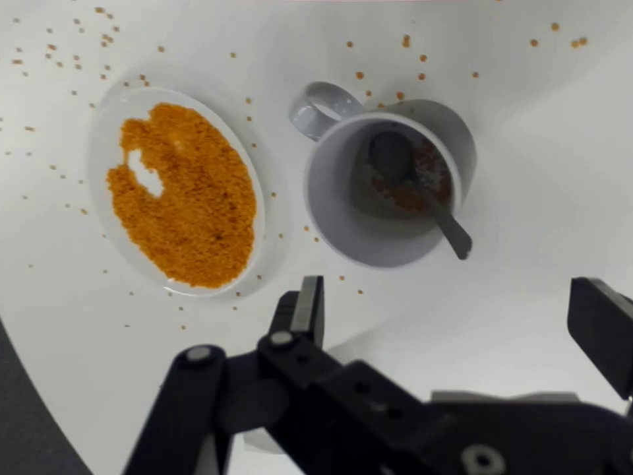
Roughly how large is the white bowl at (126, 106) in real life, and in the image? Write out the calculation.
Real span ~ 18.8 cm
Edge pixels: (135, 89), (215, 294)
Apparent span = sqrt((215 - 135)**2 + (294 - 89)**2) = 220 px
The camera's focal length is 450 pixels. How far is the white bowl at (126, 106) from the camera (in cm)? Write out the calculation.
Depth = focal length * real span / apparent span = 450 * 18.8 / 220 = 38.5 cm
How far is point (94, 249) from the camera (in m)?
0.478
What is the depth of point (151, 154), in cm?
39.7
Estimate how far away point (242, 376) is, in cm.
10.9
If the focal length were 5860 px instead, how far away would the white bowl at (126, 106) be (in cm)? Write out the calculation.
Depth = focal length * real span / apparent span = 5860 * 18.8 / 220 = 500.8 cm
